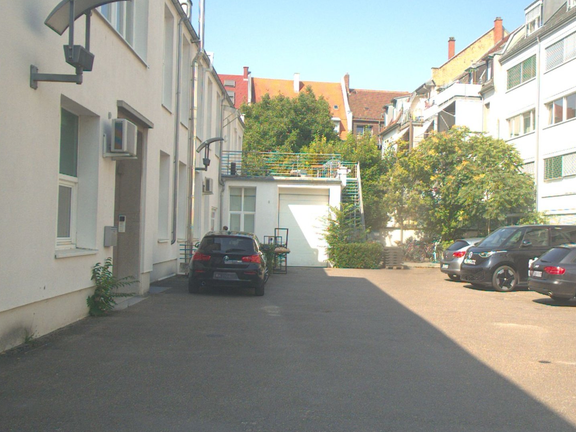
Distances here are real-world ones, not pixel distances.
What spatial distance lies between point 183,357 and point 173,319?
3.03m

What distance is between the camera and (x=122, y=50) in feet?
38.9

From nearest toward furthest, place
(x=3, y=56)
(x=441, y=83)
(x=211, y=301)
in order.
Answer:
1. (x=3, y=56)
2. (x=211, y=301)
3. (x=441, y=83)

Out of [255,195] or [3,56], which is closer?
[3,56]

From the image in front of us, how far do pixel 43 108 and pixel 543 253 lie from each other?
457 inches

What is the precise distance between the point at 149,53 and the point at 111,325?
6377 mm

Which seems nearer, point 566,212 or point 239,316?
point 239,316

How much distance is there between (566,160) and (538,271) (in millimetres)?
21264

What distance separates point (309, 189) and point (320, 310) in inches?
725

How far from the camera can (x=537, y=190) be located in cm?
3685

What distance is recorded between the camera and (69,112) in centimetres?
1024

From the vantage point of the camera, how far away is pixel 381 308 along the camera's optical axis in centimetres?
1307

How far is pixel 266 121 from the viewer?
62.5 metres

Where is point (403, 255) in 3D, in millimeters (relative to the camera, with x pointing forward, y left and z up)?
(32974, -5918, -1928)

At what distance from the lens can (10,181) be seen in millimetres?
7507

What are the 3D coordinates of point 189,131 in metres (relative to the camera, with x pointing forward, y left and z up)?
(22.32, 3.35, 2.75)

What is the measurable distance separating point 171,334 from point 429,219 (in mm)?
31660

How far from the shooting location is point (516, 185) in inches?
1329

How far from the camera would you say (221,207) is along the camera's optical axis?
30.7 metres

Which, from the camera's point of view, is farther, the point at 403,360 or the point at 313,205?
the point at 313,205

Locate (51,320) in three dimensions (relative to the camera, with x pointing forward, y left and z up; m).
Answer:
(8.80, 3.14, -1.32)

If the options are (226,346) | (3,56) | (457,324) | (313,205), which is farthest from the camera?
(313,205)

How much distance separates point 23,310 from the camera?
7969 mm
